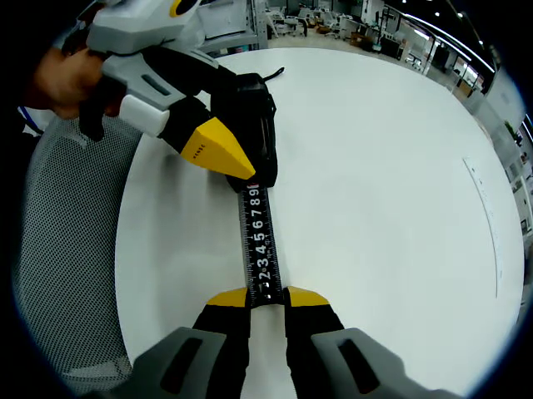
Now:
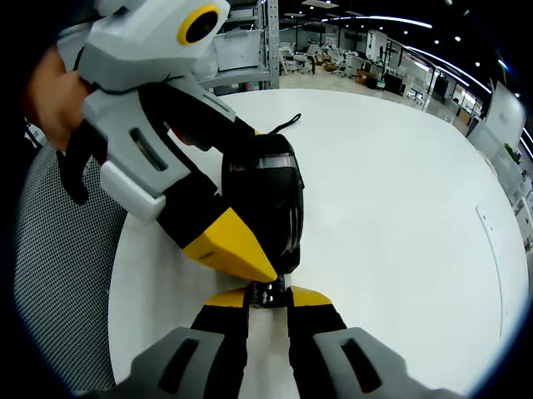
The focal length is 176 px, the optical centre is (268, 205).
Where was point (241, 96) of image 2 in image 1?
[228, 57]
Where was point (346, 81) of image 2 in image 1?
[339, 43]
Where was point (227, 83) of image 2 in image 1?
[216, 49]
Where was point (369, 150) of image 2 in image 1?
[349, 95]
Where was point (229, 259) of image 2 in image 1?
[215, 152]
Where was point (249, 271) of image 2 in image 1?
[231, 163]
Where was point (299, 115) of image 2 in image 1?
[282, 68]
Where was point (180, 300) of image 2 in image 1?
[179, 223]
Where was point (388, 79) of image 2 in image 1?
[385, 43]
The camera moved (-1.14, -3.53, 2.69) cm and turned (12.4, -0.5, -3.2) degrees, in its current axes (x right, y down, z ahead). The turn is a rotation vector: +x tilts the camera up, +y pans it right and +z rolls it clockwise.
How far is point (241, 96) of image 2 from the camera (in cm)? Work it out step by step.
Same point in image 1: (228, 57)
Lens distortion: too large to triangulate
Estimated depth ≈ 37.0 cm
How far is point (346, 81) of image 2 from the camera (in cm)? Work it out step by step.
Same point in image 1: (339, 43)
Lens distortion: too large to triangulate
Estimated depth ≈ 300.6 cm
